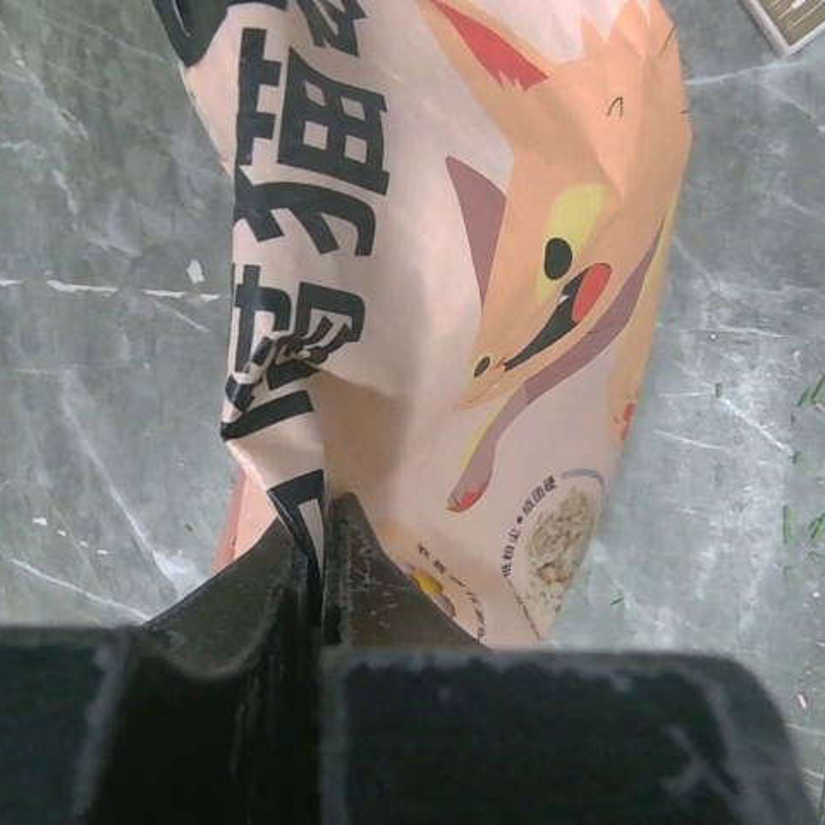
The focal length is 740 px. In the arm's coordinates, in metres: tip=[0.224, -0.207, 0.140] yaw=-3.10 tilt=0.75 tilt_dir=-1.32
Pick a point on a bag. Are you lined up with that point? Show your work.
Bag: pixel (451, 136)
Spot straight below the gripper: (413, 408)
Error right in the image: about 0.024 m
Error up in the image: about 0.068 m
Image right, in the arm's axes = (cos(yaw), sin(yaw)) = (cos(-3.10), sin(-3.10)) = (-0.999, -0.042)
Image up, in the arm's axes = (-sin(yaw), cos(yaw)) = (0.042, -0.999)
Move = error right * image right + error up * image up = 0.024 * (-0.999, -0.042) + 0.068 * (0.042, -0.999) = (-0.021, -0.069) m
Goal = tip + move = (0.224, -0.207) + (-0.021, -0.069) = (0.203, -0.276) m
Length of the move = sqrt((-0.021)^2 + (-0.069)^2) = 0.072 m
Lined up (within 0.02 m)? 0.072 >= 0.02, so no
